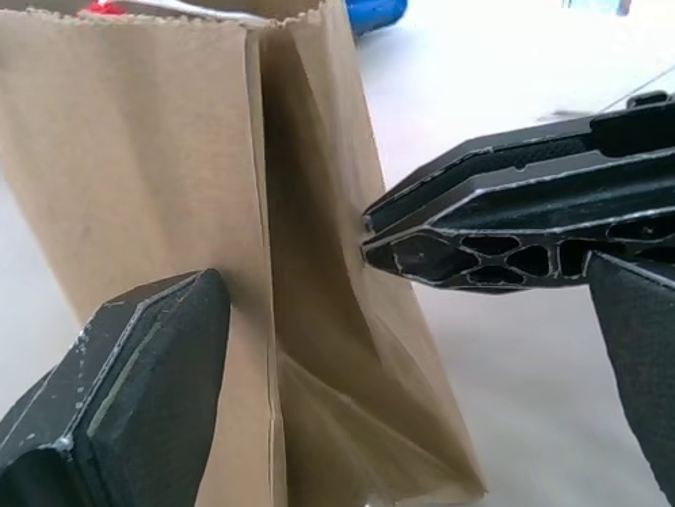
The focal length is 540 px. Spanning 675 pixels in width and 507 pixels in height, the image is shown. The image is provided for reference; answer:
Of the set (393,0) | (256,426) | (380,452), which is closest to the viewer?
(256,426)

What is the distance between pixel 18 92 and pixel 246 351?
6.9 cm

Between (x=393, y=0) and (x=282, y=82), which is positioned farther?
(x=393, y=0)

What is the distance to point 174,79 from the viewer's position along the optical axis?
0.082 m

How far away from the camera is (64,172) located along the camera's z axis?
4.41 inches

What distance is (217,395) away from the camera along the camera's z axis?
8.9 cm

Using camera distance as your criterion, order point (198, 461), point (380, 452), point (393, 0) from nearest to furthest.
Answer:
1. point (198, 461)
2. point (380, 452)
3. point (393, 0)

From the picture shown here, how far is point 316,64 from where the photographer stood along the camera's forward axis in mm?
83

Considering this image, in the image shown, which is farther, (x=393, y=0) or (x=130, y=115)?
(x=393, y=0)

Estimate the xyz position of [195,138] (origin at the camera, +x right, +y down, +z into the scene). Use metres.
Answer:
(-0.022, -0.018, 0.085)

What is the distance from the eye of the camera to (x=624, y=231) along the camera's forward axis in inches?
3.85

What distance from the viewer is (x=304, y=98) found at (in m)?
0.086

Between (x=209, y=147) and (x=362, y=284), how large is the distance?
0.170 feet

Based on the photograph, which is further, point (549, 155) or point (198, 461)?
point (549, 155)

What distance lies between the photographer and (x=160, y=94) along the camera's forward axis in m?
0.085

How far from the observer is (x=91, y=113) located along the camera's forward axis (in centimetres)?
9.7

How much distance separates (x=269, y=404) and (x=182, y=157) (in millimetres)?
50

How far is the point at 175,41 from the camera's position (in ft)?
0.256

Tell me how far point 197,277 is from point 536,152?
0.078 meters

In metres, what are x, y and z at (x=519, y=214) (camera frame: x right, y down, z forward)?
(0.034, -0.007, 0.100)

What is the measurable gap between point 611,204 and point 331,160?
5.2 centimetres

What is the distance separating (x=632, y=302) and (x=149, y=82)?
0.273 ft

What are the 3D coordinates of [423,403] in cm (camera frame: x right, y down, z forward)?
(2.5, 4.3, 15.4)
